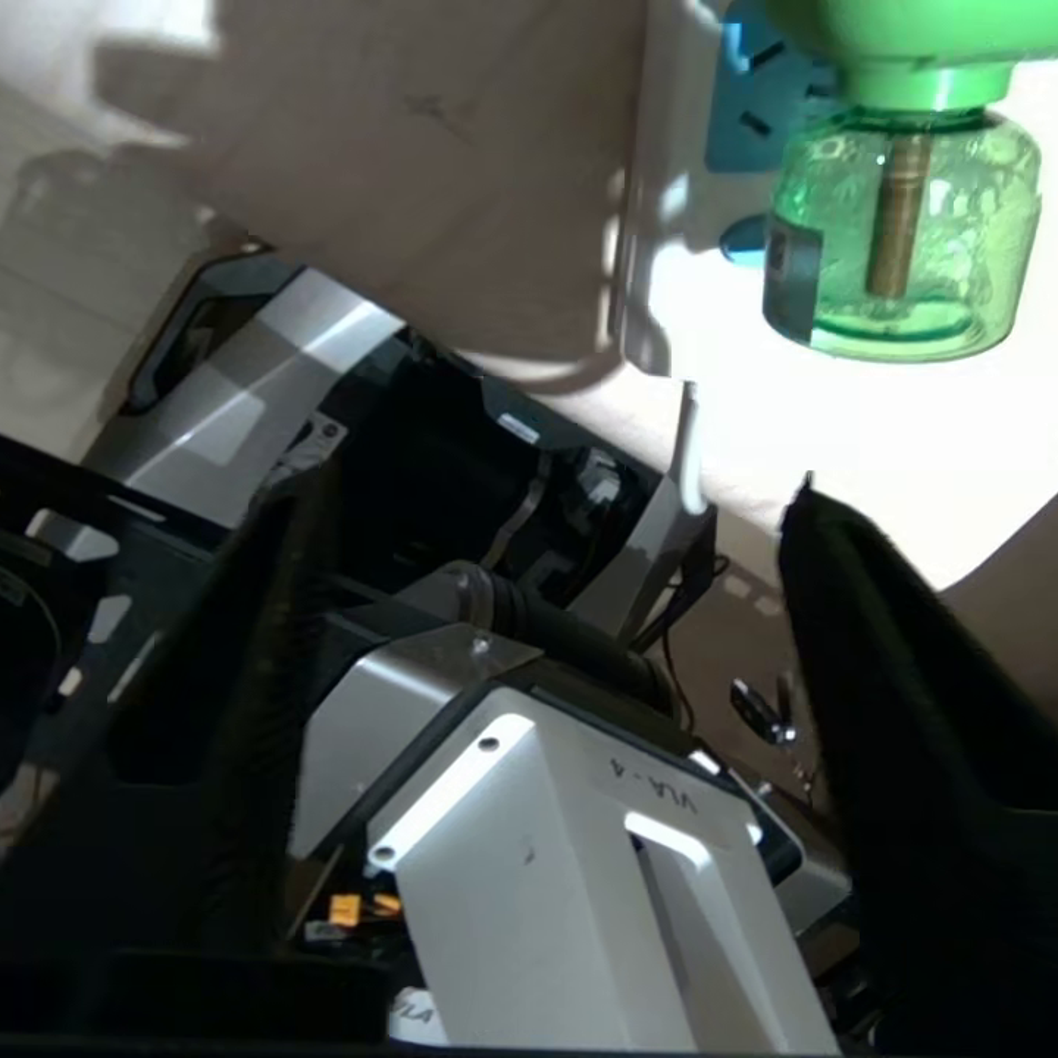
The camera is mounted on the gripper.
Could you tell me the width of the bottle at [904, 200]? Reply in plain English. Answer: In reality, the bottle at [904, 200] is 4.4 cm wide.
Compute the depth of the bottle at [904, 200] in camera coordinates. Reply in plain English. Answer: The camera is separated from the bottle at [904, 200] by 16.2 cm.
